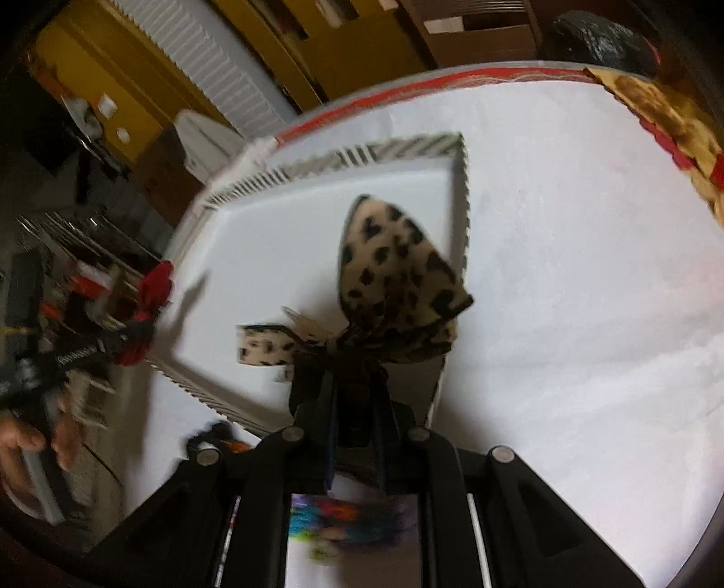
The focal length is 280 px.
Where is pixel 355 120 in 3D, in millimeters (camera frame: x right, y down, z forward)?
(9, -259, 315)

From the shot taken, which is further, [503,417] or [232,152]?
[232,152]

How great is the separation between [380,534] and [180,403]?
0.21 meters

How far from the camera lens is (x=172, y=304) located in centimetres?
29.8

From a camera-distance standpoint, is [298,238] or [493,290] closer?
[493,290]

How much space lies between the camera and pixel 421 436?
0.248 feet

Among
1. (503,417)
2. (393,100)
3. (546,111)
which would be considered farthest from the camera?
(393,100)

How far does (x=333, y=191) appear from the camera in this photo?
0.795 ft

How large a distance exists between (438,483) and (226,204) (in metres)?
0.38

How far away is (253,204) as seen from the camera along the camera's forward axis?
0.30m

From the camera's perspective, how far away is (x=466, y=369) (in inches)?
5.14

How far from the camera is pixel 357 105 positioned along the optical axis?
0.34 metres

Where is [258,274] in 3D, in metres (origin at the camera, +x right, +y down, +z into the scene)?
(-0.081, -0.031, 0.236)

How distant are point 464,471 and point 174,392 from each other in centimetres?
26.3

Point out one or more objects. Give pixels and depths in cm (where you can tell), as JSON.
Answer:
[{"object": "white cloth", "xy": [588, 317]}, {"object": "red bow", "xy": [150, 294], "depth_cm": 19.4}, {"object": "leopard-print bow", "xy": [398, 276]}]

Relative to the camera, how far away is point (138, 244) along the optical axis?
5.624ft

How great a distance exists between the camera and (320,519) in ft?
0.40
